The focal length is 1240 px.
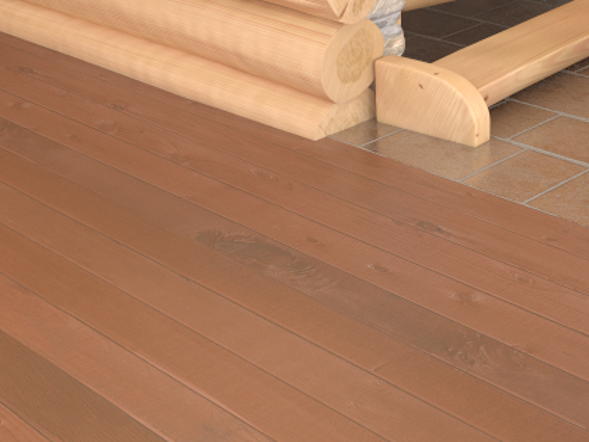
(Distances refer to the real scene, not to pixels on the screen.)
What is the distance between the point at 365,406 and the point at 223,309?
0.69 meters

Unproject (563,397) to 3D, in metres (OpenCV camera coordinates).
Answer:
(0.71, 0.47, 3.31)

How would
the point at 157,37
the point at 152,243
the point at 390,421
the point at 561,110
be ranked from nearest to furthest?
the point at 390,421
the point at 152,243
the point at 561,110
the point at 157,37

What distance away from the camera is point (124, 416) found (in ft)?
11.0

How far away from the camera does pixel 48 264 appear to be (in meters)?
4.19

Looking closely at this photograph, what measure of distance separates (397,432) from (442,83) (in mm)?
2018

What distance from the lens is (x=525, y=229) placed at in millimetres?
4213

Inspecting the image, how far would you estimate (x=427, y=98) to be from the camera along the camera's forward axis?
16.3 ft

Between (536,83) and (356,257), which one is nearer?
(356,257)

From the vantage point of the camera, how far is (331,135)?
200 inches

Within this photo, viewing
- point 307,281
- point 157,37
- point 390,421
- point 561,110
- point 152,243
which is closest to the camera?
point 390,421

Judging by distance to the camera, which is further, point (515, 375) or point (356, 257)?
point (356, 257)

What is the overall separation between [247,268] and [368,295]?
442 millimetres

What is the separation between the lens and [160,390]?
136 inches

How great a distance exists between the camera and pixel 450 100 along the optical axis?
4883 millimetres

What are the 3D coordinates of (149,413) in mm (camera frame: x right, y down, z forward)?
(-389, 515, 3357)

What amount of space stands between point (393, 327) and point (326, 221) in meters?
0.77

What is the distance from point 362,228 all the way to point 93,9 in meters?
2.41

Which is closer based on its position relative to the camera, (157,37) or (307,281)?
(307,281)

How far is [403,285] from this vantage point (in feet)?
12.8

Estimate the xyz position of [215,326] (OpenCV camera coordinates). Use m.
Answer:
(-0.24, 0.32, 3.75)

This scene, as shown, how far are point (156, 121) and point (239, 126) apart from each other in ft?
1.25

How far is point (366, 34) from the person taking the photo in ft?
16.5
